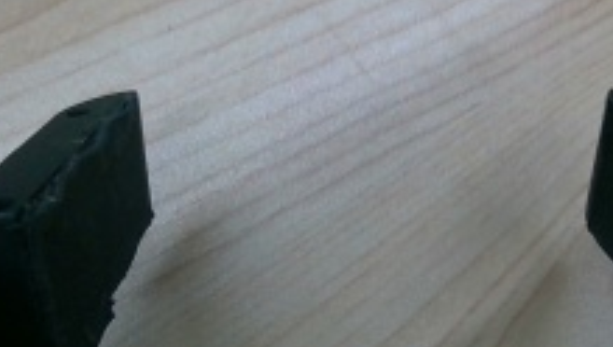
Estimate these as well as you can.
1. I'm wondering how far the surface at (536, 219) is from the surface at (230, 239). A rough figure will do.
56 millimetres
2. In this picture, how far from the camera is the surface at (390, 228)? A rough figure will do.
It's 111 millimetres away.
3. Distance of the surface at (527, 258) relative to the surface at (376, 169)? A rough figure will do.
Best guess: 32 millimetres.
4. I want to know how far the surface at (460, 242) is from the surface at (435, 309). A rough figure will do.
roughly 13 millimetres
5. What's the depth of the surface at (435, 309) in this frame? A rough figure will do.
Close to 105 millimetres.
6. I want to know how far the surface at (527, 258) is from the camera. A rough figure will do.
Depth: 108 millimetres.
